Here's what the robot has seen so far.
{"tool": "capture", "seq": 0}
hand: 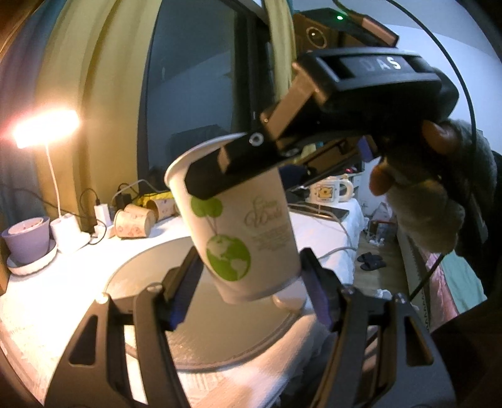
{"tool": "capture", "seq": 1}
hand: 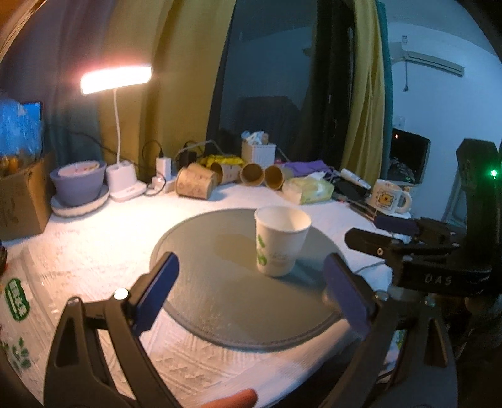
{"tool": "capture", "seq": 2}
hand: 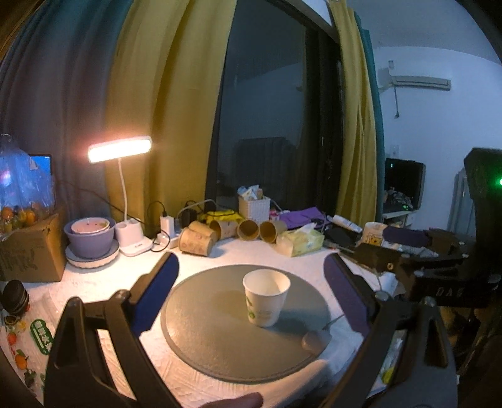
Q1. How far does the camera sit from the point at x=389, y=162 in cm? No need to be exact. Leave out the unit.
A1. 159

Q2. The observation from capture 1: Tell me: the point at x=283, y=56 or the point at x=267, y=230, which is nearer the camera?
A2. point at x=267, y=230

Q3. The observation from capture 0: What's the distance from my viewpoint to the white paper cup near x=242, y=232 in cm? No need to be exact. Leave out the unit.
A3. 9

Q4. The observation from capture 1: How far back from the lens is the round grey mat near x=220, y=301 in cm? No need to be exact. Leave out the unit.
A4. 20

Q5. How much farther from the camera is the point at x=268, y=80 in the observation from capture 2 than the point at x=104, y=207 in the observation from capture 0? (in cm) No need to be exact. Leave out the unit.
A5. 49

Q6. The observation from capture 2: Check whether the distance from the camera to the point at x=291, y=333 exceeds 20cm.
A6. Yes

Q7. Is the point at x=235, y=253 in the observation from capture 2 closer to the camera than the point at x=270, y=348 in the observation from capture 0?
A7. No

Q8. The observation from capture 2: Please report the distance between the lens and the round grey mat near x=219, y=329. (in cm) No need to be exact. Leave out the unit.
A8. 26

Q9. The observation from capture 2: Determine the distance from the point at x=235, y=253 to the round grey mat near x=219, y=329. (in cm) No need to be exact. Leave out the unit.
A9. 28

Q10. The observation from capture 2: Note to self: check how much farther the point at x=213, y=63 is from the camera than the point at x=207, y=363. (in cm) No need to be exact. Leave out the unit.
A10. 31

